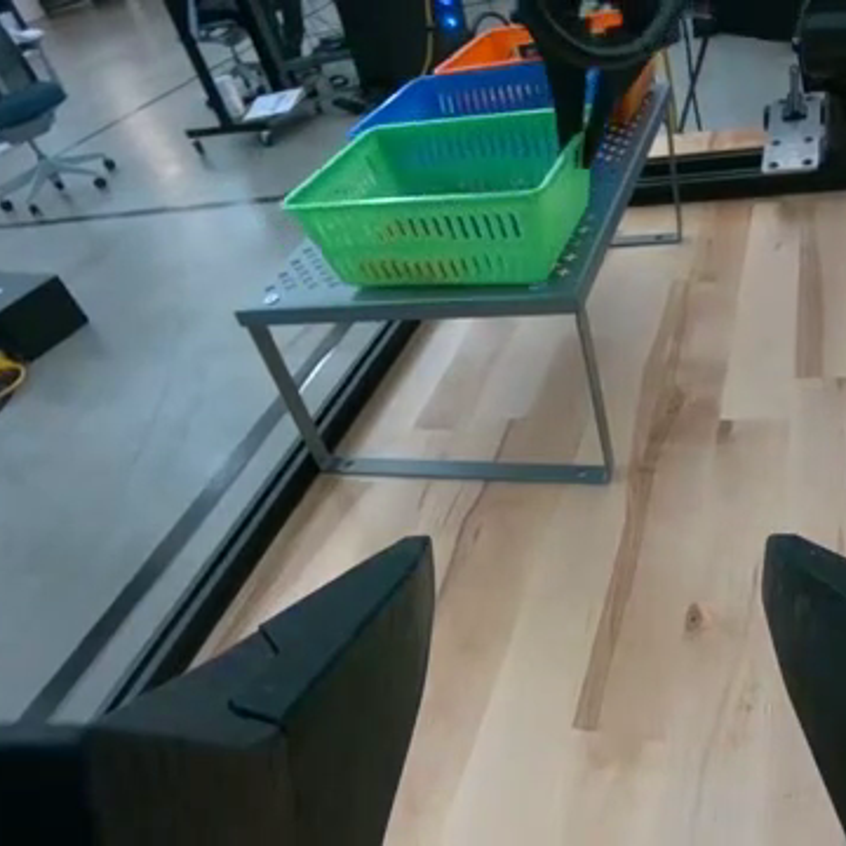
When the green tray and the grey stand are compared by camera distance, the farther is the grey stand.
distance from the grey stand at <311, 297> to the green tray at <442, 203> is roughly 122 millimetres
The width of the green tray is 164 millimetres.
